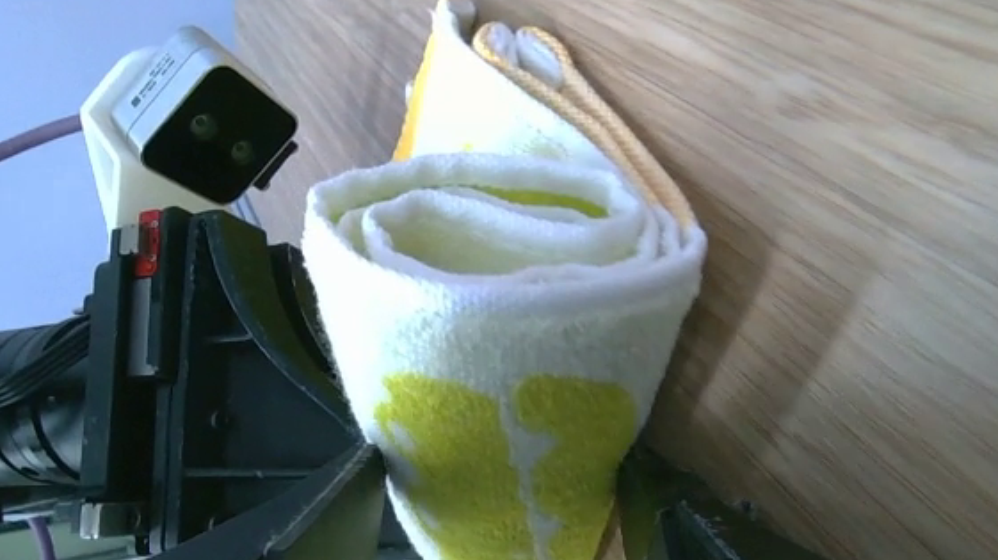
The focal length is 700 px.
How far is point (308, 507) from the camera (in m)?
0.108
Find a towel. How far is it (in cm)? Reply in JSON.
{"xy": [482, 239], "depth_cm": 12.1}
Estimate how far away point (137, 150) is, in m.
0.212
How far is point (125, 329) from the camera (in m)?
0.200
